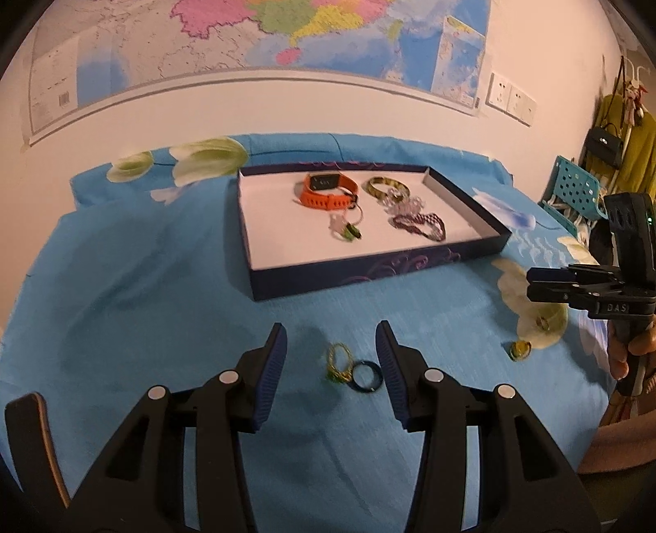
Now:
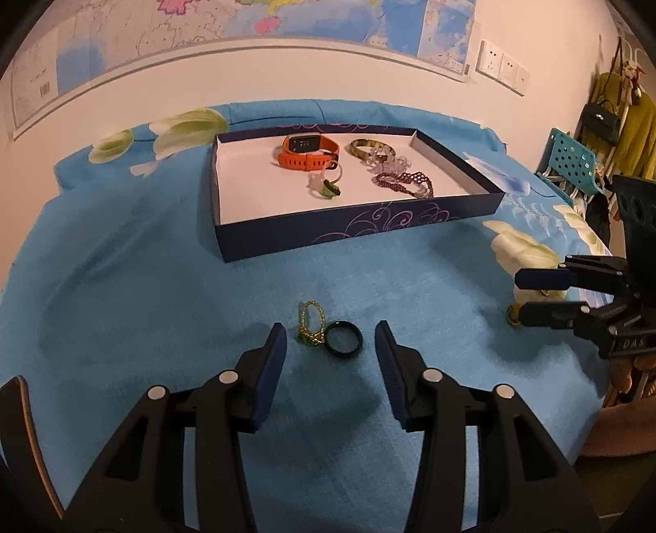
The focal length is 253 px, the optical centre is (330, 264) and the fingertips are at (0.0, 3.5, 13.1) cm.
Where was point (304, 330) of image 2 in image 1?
[332, 368]
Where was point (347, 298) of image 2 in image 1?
[369, 339]
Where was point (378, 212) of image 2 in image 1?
[398, 258]
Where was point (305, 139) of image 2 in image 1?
[325, 178]
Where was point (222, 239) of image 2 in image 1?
[255, 283]
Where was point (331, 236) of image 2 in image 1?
[354, 280]
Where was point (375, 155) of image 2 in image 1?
[392, 196]
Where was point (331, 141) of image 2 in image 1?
[350, 179]
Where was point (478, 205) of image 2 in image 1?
[487, 246]
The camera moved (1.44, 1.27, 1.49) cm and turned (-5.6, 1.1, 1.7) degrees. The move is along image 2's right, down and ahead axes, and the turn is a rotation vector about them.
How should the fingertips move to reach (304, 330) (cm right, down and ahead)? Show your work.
Match in image 1: (332, 368)
Lens distortion: small
With the camera's turn undone = (332, 368) rotated by (5.6, -1.1, -1.7) degrees = (330, 340)
Parallax in x = 330 − 304 = 26 px
Pixels from centre = 330 − 330 = 0 px
Depth = (focal length × move right − pixels from centre × move ahead) ÷ parallax = (253 × 1.44 − 0 × 1.49) ÷ 26 = (364.32 − 0) ÷ 26 = 364.32 ÷ 26 = 14.0 cm
Right of the camera ≈ -1.5 cm
Down from the camera ≈ 3.8 cm
From the fingertips = (right, down, depth) − fingertips = (-1.5, 3.8, 14.0) − (0.0, 3.5, 13.1) = (-1.5, 0.3, 0.9) cm
Would closing now pinch that exact spot? maybe
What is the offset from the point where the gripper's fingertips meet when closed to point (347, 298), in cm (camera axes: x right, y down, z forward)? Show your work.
Match in image 1: (369, 339)
Lens distortion: too large to triangulate
Depth by eye ≈ 15.4 cm
Right of the camera = (x − centre x) × depth ÷ focal length = (347 − 330) × 15.4 ÷ 253 = 1.0 cm
Down from the camera = (y − centre y) × depth ÷ focal length = (298 − 264) × 15.4 ÷ 253 = 2.1 cm
From the fingertips = (right, down, depth) − fingertips = (1.0, 2.1, 15.4) − (0.0, 3.5, 13.1) = (1.0, -1.4, 2.3) cm
Would closing now pinch that exact spot? no
